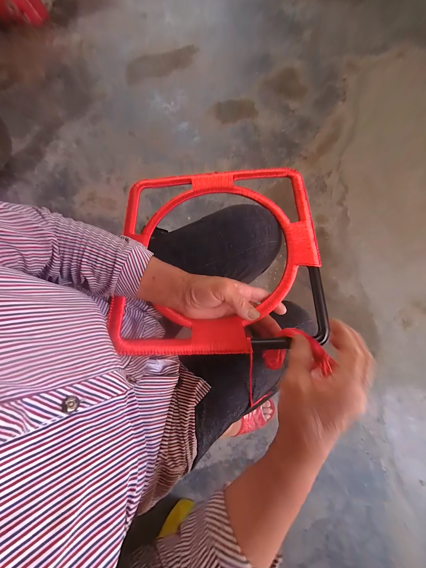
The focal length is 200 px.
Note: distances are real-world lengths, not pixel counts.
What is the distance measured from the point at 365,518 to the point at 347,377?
73.6 cm

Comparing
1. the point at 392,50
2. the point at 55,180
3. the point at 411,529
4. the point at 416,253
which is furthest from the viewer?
the point at 392,50

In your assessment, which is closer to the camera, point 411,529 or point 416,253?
point 411,529

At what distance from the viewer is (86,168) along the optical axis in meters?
0.910

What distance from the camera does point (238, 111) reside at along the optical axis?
103.6 centimetres

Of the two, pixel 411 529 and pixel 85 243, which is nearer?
pixel 85 243

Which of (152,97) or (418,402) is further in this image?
(152,97)

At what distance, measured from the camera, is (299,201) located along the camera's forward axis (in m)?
0.361

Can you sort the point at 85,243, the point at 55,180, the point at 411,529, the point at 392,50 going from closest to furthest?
the point at 85,243 < the point at 411,529 < the point at 55,180 < the point at 392,50

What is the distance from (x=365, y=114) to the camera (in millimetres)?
956

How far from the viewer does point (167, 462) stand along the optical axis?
281 mm

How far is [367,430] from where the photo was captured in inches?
24.96

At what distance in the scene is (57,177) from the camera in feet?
2.993

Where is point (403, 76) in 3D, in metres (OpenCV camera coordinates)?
(0.825, -0.899, 0.884)

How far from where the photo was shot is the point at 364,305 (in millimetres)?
704

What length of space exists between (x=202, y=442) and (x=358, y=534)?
0.656m

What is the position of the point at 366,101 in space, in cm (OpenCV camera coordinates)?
(71.8, -85.4, 95.7)

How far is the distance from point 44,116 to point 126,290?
1.316 meters

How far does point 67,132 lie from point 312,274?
4.486 ft

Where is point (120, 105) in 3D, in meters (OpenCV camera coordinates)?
(-0.470, -0.905, 1.036)

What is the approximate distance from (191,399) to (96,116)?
143.1 cm

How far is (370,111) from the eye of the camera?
3.124 ft

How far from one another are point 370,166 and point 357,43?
80.3 cm
